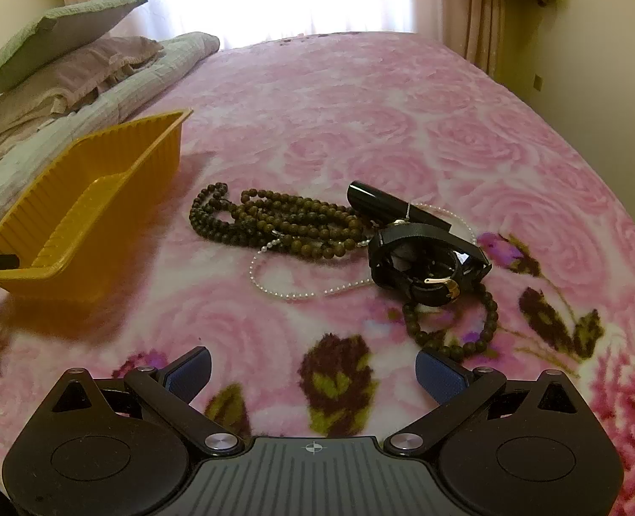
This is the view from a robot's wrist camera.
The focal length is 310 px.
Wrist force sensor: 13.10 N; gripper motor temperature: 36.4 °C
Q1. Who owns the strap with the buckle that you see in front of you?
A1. I can't tell from a photo

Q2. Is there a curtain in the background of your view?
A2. Yes, there is a curtain at the far end of the room.

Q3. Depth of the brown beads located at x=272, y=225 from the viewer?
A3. approximately 0.227 m

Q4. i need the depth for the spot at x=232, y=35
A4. approximately 1.473 m

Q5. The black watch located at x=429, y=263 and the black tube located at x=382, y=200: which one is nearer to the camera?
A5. the black watch

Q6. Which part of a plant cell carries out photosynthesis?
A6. The chloroplast

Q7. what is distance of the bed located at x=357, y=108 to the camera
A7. approximately 0.416 m

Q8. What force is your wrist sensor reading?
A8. My wrist force sensor reads 13.10 N.

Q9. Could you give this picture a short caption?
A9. Beads and accessories on a floral bedspread

